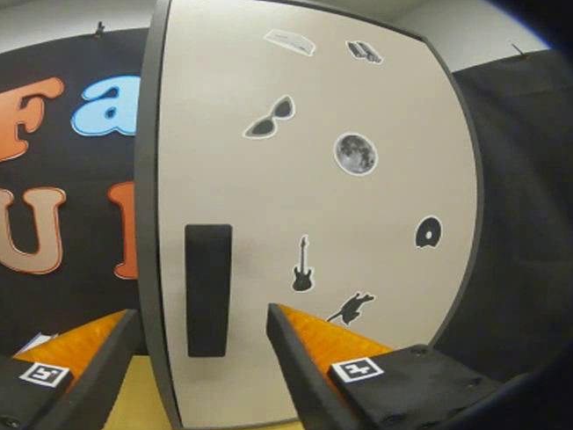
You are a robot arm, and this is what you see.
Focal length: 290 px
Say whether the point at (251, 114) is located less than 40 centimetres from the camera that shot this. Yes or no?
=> Yes
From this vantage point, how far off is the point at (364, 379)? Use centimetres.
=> Roughly 8 centimetres.
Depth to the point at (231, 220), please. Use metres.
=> That's 0.23 metres.
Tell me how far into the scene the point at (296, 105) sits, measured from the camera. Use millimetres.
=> Looks like 231 millimetres.
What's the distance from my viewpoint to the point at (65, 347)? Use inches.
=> Looks like 3 inches.
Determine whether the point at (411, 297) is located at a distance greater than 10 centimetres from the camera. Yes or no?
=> Yes
